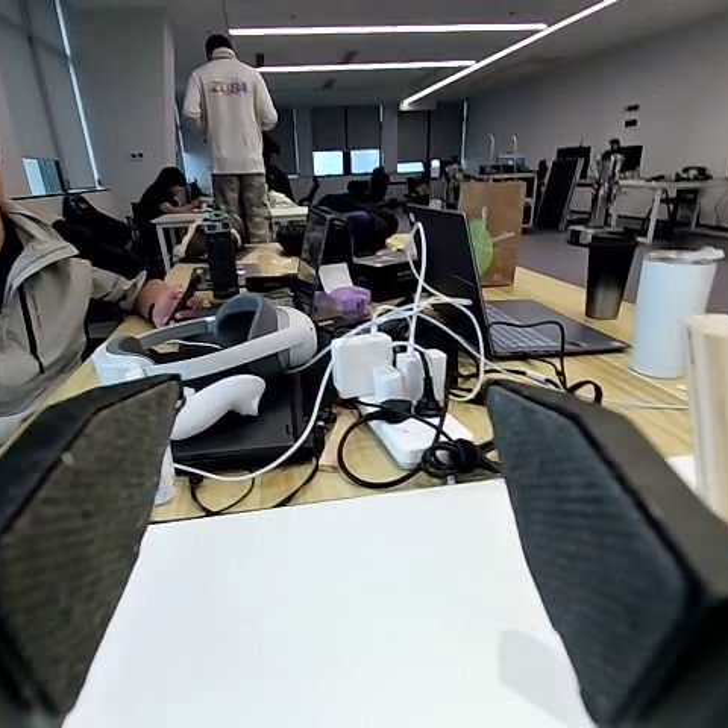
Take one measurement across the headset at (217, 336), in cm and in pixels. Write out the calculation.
Actual size ≈ 31.3 cm
Edge pixels: (110, 341), (316, 332)
Size in pixels = sqrt((316 - 110)^2 + (341 - 332)^2) = 206 px
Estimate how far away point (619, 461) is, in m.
0.060
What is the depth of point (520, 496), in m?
0.085
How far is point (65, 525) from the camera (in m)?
0.061
